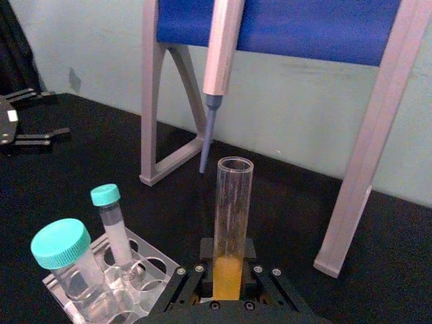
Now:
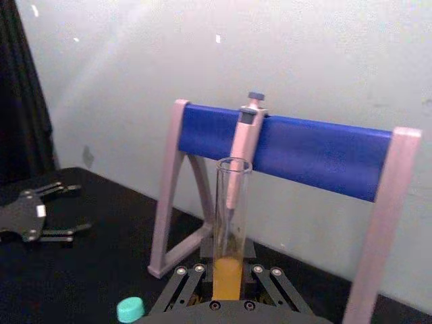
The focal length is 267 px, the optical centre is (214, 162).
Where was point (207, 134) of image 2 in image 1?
[186, 15]
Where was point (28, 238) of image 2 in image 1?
[1, 141]
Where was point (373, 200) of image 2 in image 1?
[379, 65]
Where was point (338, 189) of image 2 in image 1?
[337, 56]
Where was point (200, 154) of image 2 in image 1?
[180, 42]
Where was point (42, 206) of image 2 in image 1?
[14, 111]
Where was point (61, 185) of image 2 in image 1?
[33, 91]
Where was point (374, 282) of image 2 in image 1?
[371, 160]
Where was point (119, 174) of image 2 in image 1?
[107, 95]
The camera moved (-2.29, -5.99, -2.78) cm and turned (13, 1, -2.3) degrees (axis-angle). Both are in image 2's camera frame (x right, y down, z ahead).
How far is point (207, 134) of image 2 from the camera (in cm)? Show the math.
In image 1: (186, 15)
Lens distortion: small
Without the rotation = (186, 15) rotated by (-13, -1, 2.3) degrees = (188, 85)
Shift in y = 85 - 134 = -49 px
Pixels from centre = 85 - 162 = -77 px
Depth = (focal length * move down - pixels from centre * move ahead) / shift = (267 * (-5.99) - (-77) * (-2.78)) / (-49) = (-1599.33 - 214.06) / (-49) = -1813.39 / (-49) = 37.0 cm
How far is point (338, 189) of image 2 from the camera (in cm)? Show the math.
In image 1: (337, 56)
Lens distortion: small
Without the rotation = (337, 56) rotated by (-13, -1, 2.3) degrees = (327, 126)
Shift in y = 126 - 189 = -63 px
Pixels from centre = 126 - 162 = -36 px
Depth = (focal length * move down - pixels from centre * move ahead) / shift = (267 * (-5.99) - (-36) * (-2.78)) / (-63) = (-1599.33 - 100.08) / (-63) = -1699.41 / (-63) = 27.0 cm
